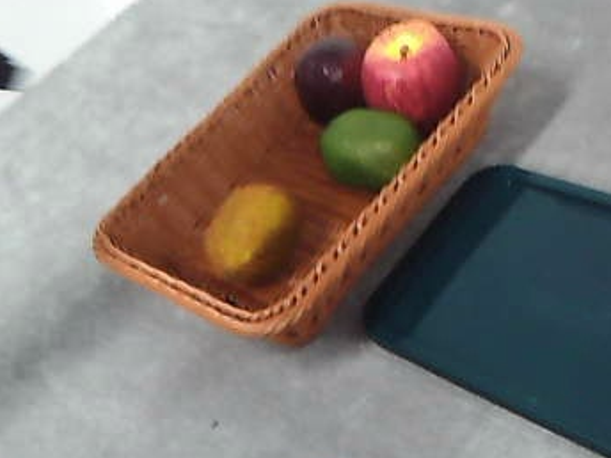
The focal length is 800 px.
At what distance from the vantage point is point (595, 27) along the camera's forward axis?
63.7 cm

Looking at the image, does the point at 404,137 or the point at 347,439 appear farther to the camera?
the point at 404,137

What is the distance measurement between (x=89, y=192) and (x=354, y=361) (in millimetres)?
326

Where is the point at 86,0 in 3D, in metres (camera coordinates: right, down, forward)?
(-0.428, -0.443, 1.631)

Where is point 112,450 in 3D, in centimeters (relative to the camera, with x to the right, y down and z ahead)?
(-12.3, 14.1, 50.5)

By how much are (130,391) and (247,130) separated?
8.50 inches

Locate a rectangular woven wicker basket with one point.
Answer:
(162, 235)

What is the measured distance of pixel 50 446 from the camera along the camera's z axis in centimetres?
52.3

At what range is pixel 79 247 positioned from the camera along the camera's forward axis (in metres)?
0.658

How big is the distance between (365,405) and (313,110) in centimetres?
24.6

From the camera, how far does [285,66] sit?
2.084ft

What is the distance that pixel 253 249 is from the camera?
1.696 ft

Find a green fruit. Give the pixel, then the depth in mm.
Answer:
[366,144], 538 mm

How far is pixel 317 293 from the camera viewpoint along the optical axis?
46.2 cm

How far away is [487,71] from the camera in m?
0.540

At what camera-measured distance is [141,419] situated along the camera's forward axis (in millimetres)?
514

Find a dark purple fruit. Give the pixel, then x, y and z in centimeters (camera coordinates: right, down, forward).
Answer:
(329, 78), at (1.8, -10.8, 59.3)

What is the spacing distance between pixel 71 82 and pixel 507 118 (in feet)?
1.530

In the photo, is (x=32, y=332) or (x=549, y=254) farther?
(x=32, y=332)

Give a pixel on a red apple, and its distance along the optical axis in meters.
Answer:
[411,70], 0.548 meters

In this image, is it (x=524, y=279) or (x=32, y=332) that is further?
(x=32, y=332)
